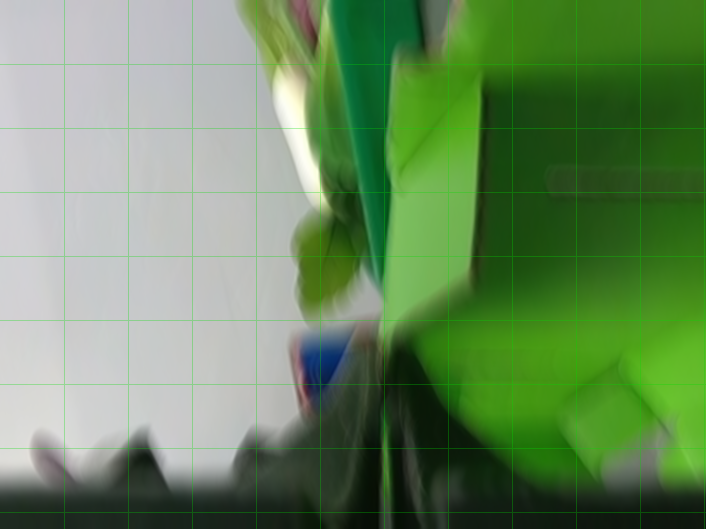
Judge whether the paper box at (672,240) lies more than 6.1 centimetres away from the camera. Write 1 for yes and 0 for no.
1
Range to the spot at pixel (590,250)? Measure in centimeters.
~12.8 centimetres
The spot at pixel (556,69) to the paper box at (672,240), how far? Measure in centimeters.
~5.5 centimetres
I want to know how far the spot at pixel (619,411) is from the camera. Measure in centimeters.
~19.5 centimetres
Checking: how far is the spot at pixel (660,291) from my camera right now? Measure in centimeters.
~14.4 centimetres
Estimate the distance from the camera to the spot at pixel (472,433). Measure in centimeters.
~9.3 centimetres
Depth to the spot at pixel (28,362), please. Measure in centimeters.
~75.0 centimetres
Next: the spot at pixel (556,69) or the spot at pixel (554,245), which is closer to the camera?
the spot at pixel (556,69)
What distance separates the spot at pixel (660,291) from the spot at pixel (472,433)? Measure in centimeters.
~7.5 centimetres
